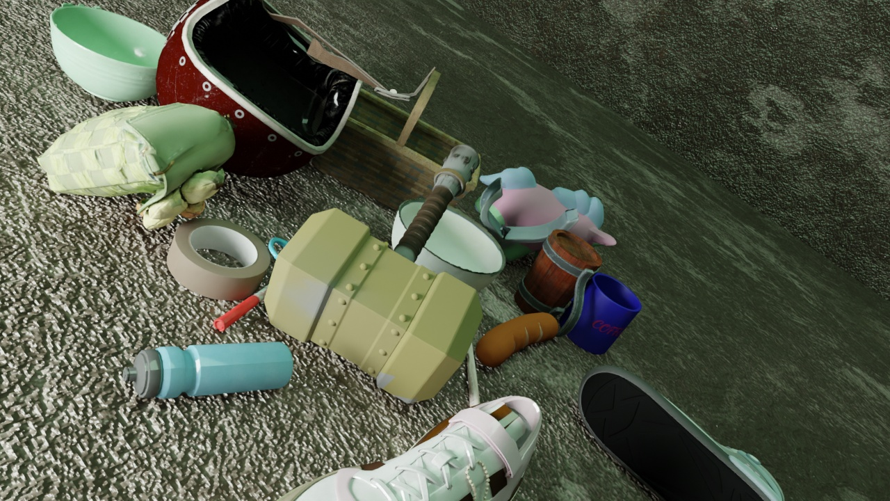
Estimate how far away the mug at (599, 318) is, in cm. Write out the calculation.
Opposite edges: (624, 284), (574, 344)
Actual span ≈ 11.1 cm
Span in pixels = √((624 - 574)² + (344 - 284)²) = 78 px
Focal length ≈ 640 px
Depth = focal length × actual span / span in pixels = 640 × 11.1 / 78 = 91.1 cm
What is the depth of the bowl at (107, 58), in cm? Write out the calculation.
Opposite edges: (51, 41), (166, 41)
Actual span ≈ 14.5 cm
Span in pixels = 166 - 51 = 115 px
Depth = focal length × actual span / span in pixels = 640 × 14.5 / 115 = 80.7 cm
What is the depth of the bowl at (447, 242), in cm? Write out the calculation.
Opposite edges: (394, 217), (504, 267)
Actual span ≈ 15.5 cm
Span in pixels = √((504 - 394)² + (267 - 217)²) = 121 px
Depth = focal length × actual span / span in pixels = 640 × 15.5 / 121 = 82.0 cm
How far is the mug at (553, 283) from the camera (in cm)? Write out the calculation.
Opposite edges: (573, 234), (526, 312)
Actual span ≈ 12.4 cm
Span in pixels = √((573 - 526)² + (312 - 234)²) = 91 px
Depth = focal length × actual span / span in pixels = 640 × 12.4 / 91 = 87.2 cm
